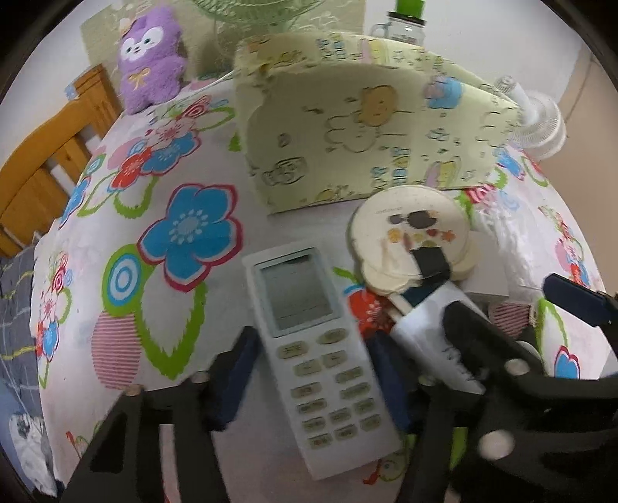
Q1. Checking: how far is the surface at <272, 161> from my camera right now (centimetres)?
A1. About 11.3 cm from the camera.

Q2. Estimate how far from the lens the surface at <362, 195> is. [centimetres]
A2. Its depth is about 15.7 cm.

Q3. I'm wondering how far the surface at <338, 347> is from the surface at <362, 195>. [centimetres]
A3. It's about 10.4 cm.

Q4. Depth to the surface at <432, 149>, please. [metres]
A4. 0.122 m.

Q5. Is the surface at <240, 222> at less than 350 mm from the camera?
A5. Yes.

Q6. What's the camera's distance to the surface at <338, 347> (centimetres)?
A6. 10.3 cm.

